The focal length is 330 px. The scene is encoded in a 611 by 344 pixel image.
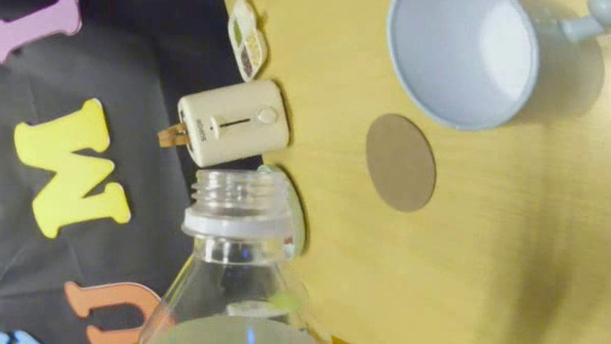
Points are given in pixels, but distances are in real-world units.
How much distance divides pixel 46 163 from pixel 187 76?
1.494 feet

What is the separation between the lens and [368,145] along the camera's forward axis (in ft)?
1.322

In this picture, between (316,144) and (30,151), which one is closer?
(316,144)

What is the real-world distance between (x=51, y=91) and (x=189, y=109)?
1.659ft

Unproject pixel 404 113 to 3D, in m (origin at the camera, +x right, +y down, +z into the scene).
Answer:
(0.101, -0.067, 0.319)

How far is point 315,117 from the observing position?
512 mm

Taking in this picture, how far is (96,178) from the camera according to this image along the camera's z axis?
2.360ft

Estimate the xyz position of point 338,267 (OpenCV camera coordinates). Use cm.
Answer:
(6.0, 18.1, 53.9)

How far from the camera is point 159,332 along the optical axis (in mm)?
81

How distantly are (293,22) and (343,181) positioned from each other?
296mm

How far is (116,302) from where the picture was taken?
0.766 m

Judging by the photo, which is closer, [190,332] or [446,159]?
[190,332]

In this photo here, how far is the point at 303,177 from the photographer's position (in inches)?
23.72

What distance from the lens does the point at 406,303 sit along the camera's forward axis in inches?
14.44

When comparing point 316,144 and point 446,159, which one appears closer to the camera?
point 446,159

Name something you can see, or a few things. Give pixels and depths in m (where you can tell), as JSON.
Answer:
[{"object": "wooden table", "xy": [524, 284]}, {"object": "pale blue handled cup", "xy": [465, 47]}, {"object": "bottle", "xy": [234, 336], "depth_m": 0.080}, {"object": "round brown coaster", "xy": [400, 162], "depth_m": 0.349}]

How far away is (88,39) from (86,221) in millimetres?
563

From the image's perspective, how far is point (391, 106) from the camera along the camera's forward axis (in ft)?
1.107
